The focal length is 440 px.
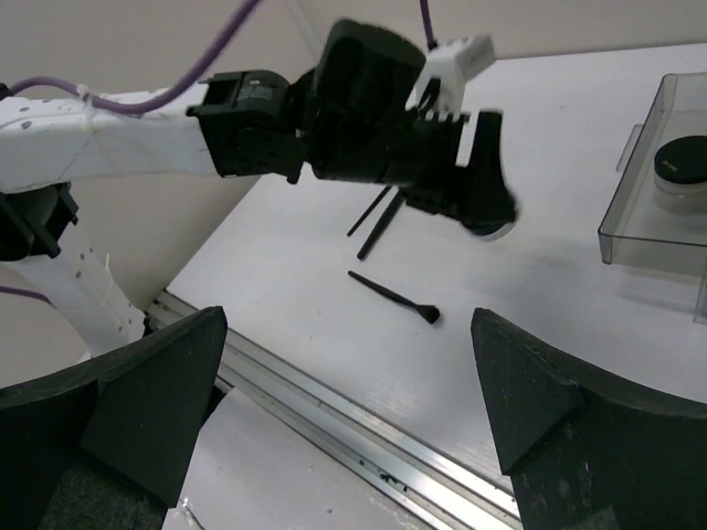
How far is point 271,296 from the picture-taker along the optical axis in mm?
714

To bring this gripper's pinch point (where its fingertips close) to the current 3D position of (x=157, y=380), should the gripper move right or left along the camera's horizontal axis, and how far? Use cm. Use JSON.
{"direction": "left", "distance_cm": 4.2}

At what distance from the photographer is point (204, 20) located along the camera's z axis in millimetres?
868

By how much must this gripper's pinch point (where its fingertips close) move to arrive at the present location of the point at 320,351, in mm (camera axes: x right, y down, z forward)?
(-53, 105, 450)

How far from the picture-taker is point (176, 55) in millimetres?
841

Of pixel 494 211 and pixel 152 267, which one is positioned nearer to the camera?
pixel 494 211

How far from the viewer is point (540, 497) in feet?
0.300

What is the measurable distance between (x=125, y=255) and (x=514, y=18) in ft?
2.782

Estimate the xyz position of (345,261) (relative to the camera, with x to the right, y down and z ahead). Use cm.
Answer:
(-2.8, -0.1, 68.5)

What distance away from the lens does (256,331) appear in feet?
2.226

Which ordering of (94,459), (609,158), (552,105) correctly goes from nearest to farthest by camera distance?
(94,459), (609,158), (552,105)

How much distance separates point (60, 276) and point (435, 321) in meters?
0.414

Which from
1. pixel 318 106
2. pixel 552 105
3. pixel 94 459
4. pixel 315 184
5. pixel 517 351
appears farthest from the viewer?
pixel 315 184

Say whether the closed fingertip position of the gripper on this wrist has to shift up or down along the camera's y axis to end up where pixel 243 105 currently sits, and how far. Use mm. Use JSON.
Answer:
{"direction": "up", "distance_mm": 128}

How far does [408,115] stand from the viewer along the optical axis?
0.359 metres

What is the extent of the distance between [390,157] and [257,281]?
0.472 meters

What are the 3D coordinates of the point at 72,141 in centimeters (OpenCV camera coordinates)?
(-21.5, -8.9, 31.7)

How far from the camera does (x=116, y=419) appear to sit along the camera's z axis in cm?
8.5

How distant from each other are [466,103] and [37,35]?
2.359 ft

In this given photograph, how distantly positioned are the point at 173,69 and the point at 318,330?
0.610 meters

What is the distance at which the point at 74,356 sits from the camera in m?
0.821

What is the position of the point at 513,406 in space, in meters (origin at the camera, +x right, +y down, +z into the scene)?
(0.038, 0.036, 0.108)

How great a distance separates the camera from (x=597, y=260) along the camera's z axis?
501 mm

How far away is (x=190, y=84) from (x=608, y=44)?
0.696 metres

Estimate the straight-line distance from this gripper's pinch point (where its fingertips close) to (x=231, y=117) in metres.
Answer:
0.211

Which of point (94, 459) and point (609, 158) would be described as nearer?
point (94, 459)
